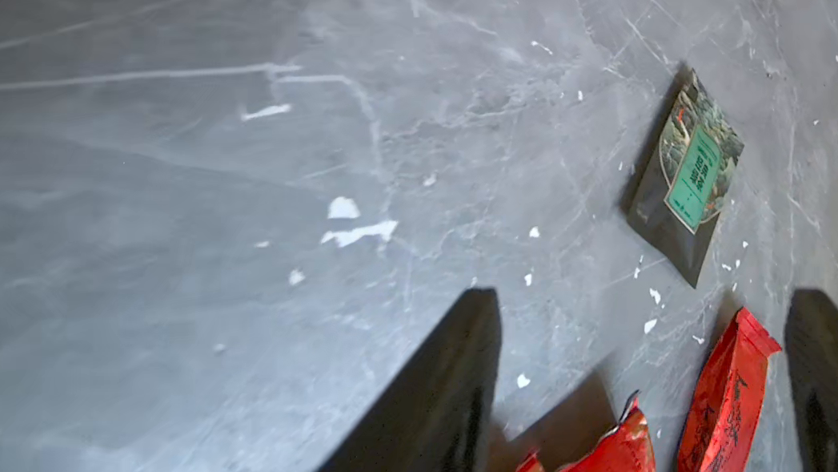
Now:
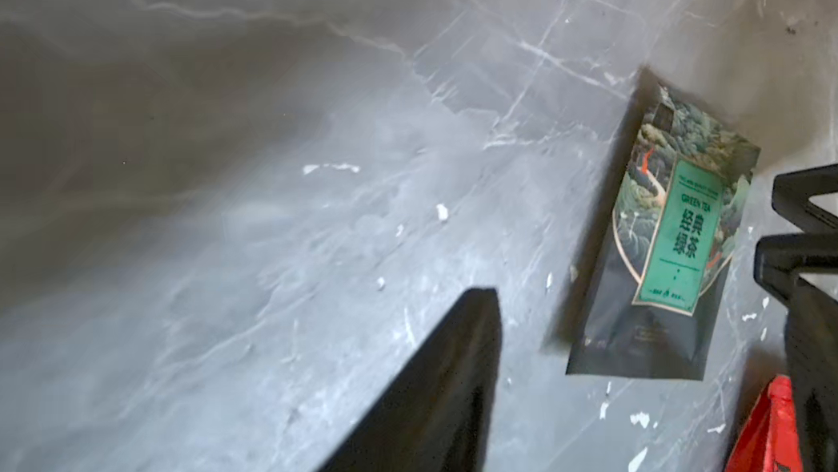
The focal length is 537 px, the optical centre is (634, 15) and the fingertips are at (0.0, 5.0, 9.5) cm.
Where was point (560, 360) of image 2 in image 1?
[620, 220]
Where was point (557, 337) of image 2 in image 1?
[620, 205]
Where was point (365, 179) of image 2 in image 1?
[553, 60]
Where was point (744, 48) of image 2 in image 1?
[739, 74]
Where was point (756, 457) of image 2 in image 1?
[724, 370]
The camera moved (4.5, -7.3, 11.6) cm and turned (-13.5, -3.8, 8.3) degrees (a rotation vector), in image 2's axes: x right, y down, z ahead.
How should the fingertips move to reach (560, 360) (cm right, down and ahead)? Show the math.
Same point in image 1: (620, 220)
Lens distortion: small
Without the rotation = (620, 220) rotated by (13.5, 3.8, -8.3) degrees = (675, 83)
Parallax in y = 83 - 360 = -277 px
Pixels from centre = 83 - 15 = 68 px
Depth = (focal length * move down - pixels from centre * move ahead) / parallax = (537 * (-7.3) - 68 * 11.6) / (-277) = (-3920.1 - 788.8) / (-277) = -4708.9 / (-277) = 17.0 cm
Right of the camera ~ -2.3 cm
Down from the camera ~ 10.2 cm
Offset = (right, down, depth) - fingertips = (-2.3, 10.2, 17.0) - (0.0, 5.0, 9.5) = (-2.3, 5.2, 7.5) cm
Between the fingers? no
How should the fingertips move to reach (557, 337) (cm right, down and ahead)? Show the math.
Same point in image 1: (620, 205)
Lens distortion: small
Without the rotation = (620, 205) rotated by (13.5, 3.8, -8.3) degrees = (673, 69)
Parallax in y = 69 - 337 = -268 px
Pixels from centre = 69 - 15 = 54 px
Depth = (focal length * move down - pixels from centre * move ahead) / parallax = (537 * (-7.3) - 54 * 11.6) / (-268) = (-3920.1 - 626.4) / (-268) = -4546.5 / (-268) = 17.0 cm
Right of the camera ~ -2.4 cm
Down from the camera ~ 9.6 cm
Offset = (right, down, depth) - fingertips = (-2.4, 9.6, 17.0) - (0.0, 5.0, 9.5) = (-2.4, 4.6, 7.5) cm
Between the fingers? no
